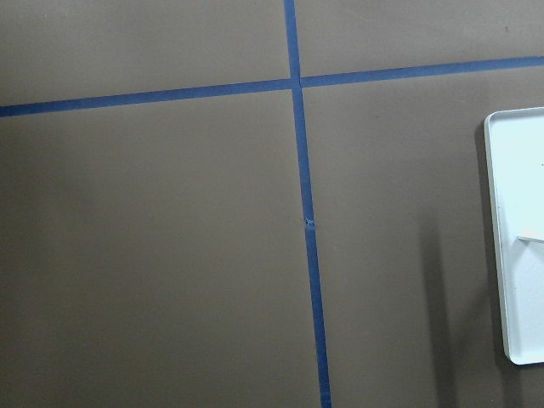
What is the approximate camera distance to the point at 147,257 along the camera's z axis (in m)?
0.377

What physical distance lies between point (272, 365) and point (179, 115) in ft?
0.835

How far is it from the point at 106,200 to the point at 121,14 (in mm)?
177

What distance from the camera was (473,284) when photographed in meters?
0.379

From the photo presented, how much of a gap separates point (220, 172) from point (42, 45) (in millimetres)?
207

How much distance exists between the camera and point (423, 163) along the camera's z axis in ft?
1.237

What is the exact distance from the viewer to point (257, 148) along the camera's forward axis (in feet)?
1.234

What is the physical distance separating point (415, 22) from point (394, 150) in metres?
0.123

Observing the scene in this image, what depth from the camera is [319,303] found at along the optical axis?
379mm

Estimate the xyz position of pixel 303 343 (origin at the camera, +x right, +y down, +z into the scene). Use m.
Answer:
(0.030, 0.132, 0.379)

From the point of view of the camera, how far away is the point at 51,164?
0.375 m

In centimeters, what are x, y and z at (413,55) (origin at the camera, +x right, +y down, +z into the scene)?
(13.4, -14.3, 37.5)

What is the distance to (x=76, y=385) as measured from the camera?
378 millimetres

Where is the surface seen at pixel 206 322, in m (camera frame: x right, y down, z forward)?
(-0.063, 0.111, 0.378)

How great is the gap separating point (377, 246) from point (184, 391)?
23.1cm

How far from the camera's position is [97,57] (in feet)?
1.226

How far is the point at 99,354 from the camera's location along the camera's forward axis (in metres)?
0.378

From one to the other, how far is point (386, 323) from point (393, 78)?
9.21 inches
